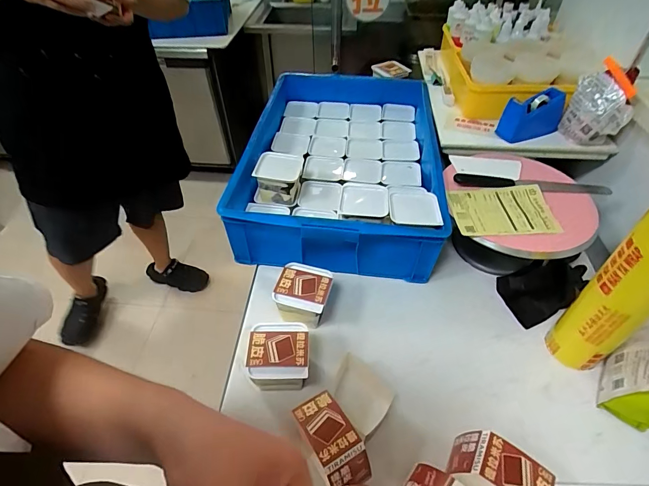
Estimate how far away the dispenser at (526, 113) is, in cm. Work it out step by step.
Opposite edges: (496, 127), (564, 107)
True size ≈ 16.2 cm
Size in the image = √((564 - 496)² + (127 - 107)²) = 71 px
Focal length ≈ 370 px
Distance = focal length · true size / size in the image = 370 · 16.2 / 71 = 84.4 cm
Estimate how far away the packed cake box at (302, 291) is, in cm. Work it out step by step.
Opposite edges: (308, 265), (291, 321)
True size ≈ 10.9 cm
Size in the image = √((308 - 291)² + (321 - 265)²) = 59 px
Distance = focal length · true size / size in the image = 370 · 10.9 / 59 = 68.4 cm
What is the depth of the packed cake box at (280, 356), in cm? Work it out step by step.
Opposite edges: (277, 323), (277, 389)
True size ≈ 10.9 cm
Size in the image = 389 - 323 = 66 px
Distance = focal length · true size / size in the image = 370 · 10.9 / 66 = 61.1 cm
